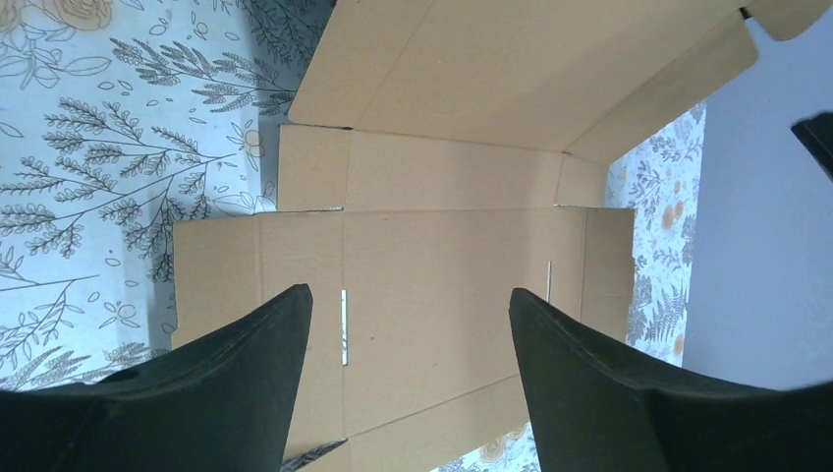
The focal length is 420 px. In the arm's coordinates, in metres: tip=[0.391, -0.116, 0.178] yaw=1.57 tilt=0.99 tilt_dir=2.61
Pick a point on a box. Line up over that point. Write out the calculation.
Box: at (493, 95)
Spot straight below the gripper: (260, 254)
Gap right in the image ≈ 0.158 m
Gap up in the image ≈ 0.118 m
Image right, in the arm's axes = (cos(yaw), sin(yaw)) = (cos(1.57), sin(1.57)) = (0.001, 1.000)
Image up, in the arm's axes = (-sin(yaw), cos(yaw)) = (-1.000, 0.001)
Move = gap right × image right + gap up × image up = 0.158 × (0.001, 1.000) + 0.118 × (-1.000, 0.001) = (-0.118, 0.158) m
New position = tip + move = (0.391, -0.116) + (-0.118, 0.158) = (0.273, 0.042) m
Distance to move = √((-0.118)² + 0.158²) = 0.197 m
Lined up before the move (within 0.02 m)? 0.197 ≥ 0.02, so no
